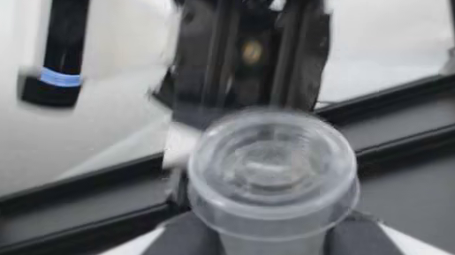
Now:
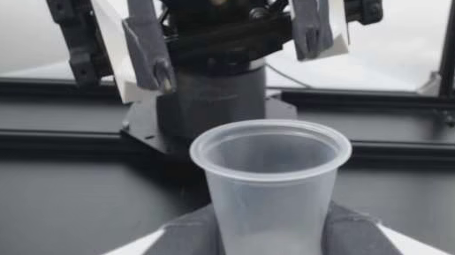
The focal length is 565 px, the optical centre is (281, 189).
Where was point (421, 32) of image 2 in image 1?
[428, 13]
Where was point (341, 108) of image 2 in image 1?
[368, 113]
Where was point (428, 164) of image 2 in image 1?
out of view
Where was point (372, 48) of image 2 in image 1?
[384, 44]
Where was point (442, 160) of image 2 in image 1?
out of view
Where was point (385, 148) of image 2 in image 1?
[419, 141]
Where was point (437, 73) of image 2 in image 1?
out of view
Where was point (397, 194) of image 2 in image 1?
[442, 183]
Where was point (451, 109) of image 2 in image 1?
out of view
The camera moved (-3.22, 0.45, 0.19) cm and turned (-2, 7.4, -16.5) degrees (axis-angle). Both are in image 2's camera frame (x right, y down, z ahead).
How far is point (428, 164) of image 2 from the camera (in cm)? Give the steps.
Match in image 1: out of view, so can't triangulate
Depth ≈ 62.4 cm
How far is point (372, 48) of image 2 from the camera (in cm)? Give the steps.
Match in image 1: (384, 44)
Lens distortion: small
Corrected for the turn = (384, 44) rotated by (2, -7.4, 16.5) degrees = (351, 51)
Shift in x = 351 − 372 = -21 px
Pixels from centre = 351 − 281 = 70 px
Depth = (focal length × move right − pixels from centre × move ahead) / shift = (565 × (-3.22) − 70 × 0.19) / (-21) = (-1819.3 − 13.3) / (-21) = -1832.6 / (-21) = 87.3 cm
